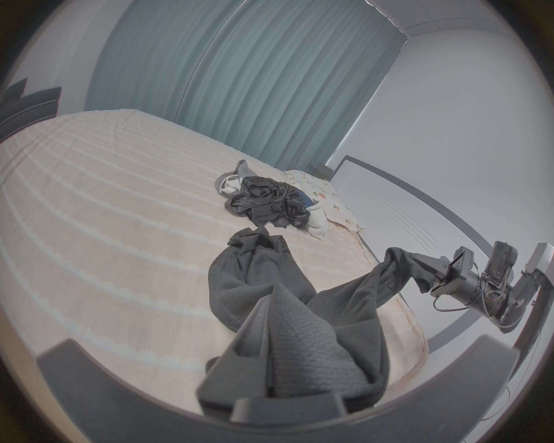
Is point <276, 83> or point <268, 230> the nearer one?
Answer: point <268, 230>
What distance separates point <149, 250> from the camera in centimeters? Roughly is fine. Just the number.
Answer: 21
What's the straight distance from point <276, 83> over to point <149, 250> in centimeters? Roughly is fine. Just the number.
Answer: 166
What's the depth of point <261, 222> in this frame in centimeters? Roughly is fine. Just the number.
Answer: 46
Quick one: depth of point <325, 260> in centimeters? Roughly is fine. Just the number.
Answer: 49
